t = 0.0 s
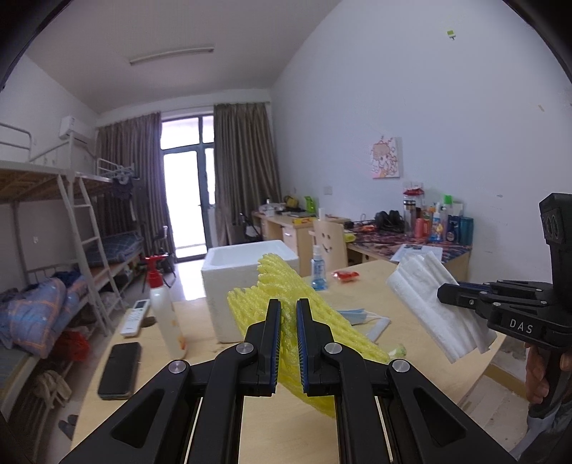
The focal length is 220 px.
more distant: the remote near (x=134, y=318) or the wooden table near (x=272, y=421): The remote.
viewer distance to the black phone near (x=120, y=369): 0.27 m.
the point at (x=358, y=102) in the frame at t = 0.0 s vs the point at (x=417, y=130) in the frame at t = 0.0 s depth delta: 0.43 m.
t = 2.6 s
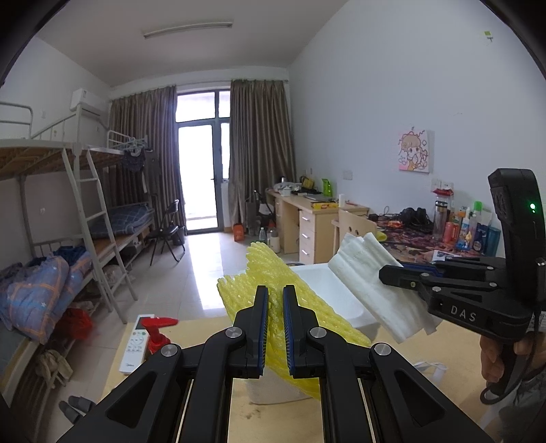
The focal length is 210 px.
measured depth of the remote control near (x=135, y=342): 0.33 m.
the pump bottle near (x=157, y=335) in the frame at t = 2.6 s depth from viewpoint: 0.18 m.
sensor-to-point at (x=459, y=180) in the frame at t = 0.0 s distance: 0.91 m.
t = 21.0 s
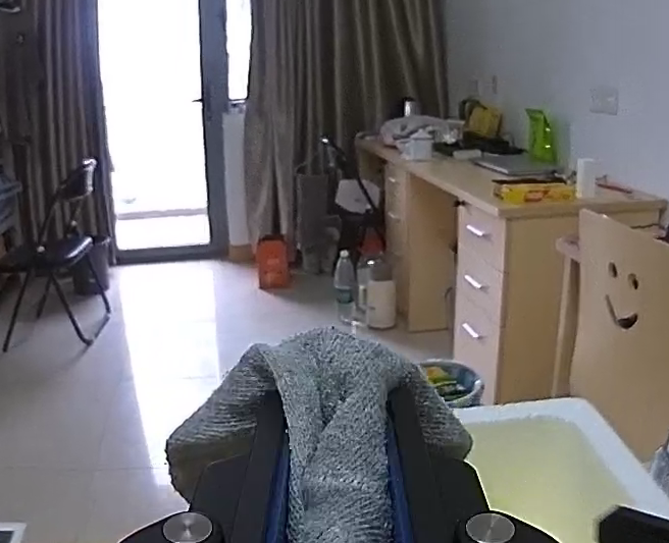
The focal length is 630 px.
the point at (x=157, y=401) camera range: 2.12 m.
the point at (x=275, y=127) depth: 3.42 m.
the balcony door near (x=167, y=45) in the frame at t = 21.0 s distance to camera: 3.41 m.
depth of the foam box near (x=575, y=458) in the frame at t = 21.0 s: 0.33 m.
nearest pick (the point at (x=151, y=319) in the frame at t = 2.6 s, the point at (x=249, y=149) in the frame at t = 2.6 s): The point at (x=151, y=319) in the frame at t = 2.6 s.
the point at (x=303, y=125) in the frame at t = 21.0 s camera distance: 3.44 m.
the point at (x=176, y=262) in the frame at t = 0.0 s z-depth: 3.52 m.
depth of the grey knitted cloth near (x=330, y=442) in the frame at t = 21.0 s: 0.10 m.
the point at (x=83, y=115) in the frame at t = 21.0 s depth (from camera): 3.28 m.
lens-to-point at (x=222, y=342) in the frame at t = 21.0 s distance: 2.59 m.
